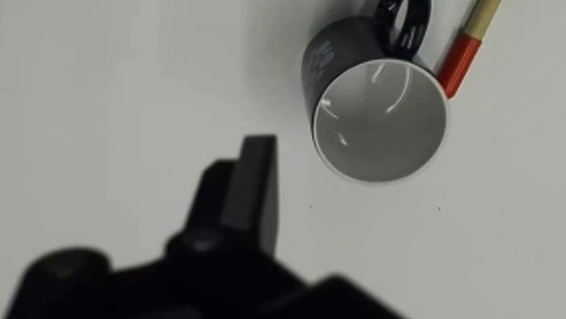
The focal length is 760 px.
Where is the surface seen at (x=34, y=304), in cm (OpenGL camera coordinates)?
(-3.3, -1.9, -10.7)

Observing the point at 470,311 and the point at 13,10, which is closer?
the point at 13,10

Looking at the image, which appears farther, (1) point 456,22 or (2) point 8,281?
(2) point 8,281

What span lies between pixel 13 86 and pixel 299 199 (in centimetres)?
22.2

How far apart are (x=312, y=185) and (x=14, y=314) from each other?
1.589 feet

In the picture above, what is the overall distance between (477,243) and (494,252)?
1.7 centimetres

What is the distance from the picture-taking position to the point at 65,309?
0.10m

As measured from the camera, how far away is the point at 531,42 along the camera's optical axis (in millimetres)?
545

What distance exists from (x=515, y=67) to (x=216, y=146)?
0.752 ft

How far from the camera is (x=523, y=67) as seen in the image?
55.2cm

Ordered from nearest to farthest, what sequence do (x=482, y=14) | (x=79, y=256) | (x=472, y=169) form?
1. (x=79, y=256)
2. (x=482, y=14)
3. (x=472, y=169)

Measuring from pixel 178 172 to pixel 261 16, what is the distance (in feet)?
0.44

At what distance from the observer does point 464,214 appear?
595mm

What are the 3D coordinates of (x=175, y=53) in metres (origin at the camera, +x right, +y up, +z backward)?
(-0.076, 0.076, -0.544)

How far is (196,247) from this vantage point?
0.386ft

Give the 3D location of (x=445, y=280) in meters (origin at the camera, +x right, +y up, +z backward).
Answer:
(0.130, -0.096, -0.613)

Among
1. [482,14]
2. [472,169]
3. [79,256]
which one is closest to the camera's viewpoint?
[79,256]

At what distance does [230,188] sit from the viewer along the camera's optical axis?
0.14 meters

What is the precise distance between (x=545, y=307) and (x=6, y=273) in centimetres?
42.4

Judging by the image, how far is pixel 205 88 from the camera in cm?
55.5

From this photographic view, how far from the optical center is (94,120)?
0.56 meters

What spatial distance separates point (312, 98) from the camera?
48.0 centimetres

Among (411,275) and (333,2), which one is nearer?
(333,2)
